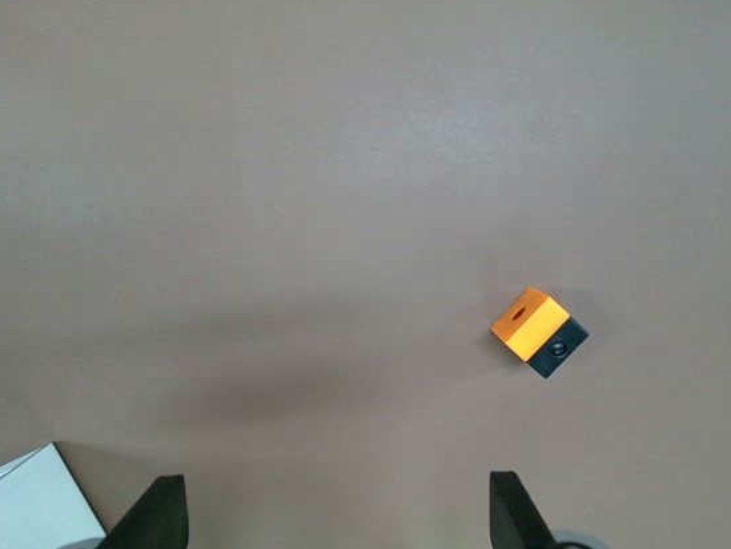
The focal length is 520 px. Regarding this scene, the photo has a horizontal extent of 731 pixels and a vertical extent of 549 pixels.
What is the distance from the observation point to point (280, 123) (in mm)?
612

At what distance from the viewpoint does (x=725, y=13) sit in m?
0.586

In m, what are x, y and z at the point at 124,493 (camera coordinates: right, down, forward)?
(-0.322, 0.293, 0.679)

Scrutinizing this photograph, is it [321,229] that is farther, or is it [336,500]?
[336,500]

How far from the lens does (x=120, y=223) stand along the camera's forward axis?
63.1 centimetres

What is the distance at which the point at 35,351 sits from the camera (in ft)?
2.147

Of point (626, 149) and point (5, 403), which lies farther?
point (5, 403)

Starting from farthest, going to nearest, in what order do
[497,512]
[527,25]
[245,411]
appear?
[245,411], [527,25], [497,512]

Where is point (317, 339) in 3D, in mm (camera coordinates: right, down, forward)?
(-60, 81, 647)

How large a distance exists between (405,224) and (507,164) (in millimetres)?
140

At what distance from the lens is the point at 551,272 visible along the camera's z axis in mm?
630

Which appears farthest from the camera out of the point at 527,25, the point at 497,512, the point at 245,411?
the point at 245,411

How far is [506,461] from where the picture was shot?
66.5 centimetres

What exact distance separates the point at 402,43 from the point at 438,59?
0.045 metres

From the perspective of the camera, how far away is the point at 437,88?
1.979ft

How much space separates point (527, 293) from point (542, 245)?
2.40 inches

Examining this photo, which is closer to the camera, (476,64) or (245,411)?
(476,64)

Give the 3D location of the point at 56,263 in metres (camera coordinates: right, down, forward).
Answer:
(-0.382, -0.014, 0.639)

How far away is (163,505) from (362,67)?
0.558 m

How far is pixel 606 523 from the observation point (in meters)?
0.674

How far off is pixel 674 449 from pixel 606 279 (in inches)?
9.89

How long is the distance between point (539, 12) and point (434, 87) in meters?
0.144

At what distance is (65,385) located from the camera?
25.97 inches
